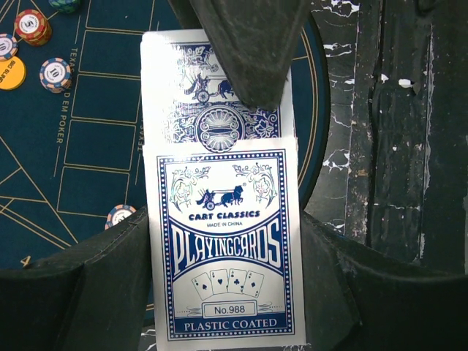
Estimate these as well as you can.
Q: The yellow disc at <12, 69>: which way does the card at <218, 276> have to move to get there, right or left?
A: left
Q: would the yellow disc at <12, 69> travel farther from the camera or closer to it on its way to the card at <218, 276>?
A: closer
Q: On the screen, to get to the card at <218, 276>, which vertical direction does the yellow disc at <12, 69> need to take?
A: down
